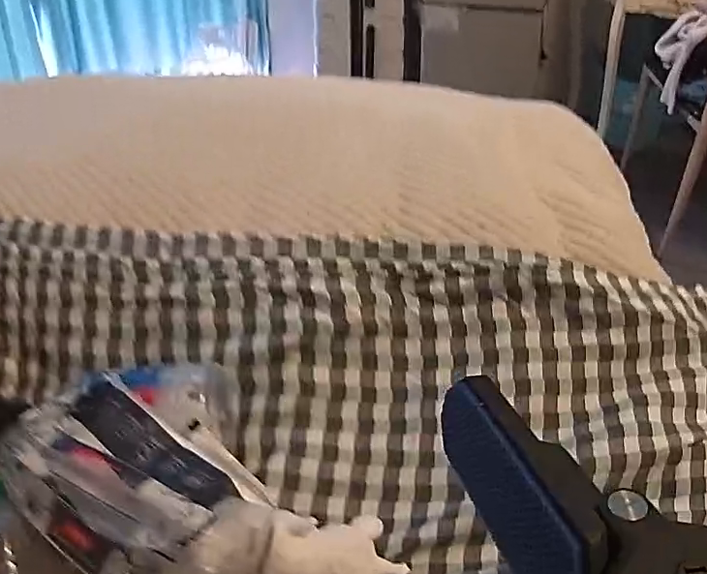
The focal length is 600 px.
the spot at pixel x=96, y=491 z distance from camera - 24 cm.
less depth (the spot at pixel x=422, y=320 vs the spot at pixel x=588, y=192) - The spot at pixel x=422, y=320.
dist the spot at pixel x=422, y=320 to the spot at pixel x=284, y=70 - 193 cm.
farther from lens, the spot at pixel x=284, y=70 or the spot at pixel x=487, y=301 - The spot at pixel x=284, y=70.
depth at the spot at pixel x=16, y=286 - 37 cm.
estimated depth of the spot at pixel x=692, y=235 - 163 cm.
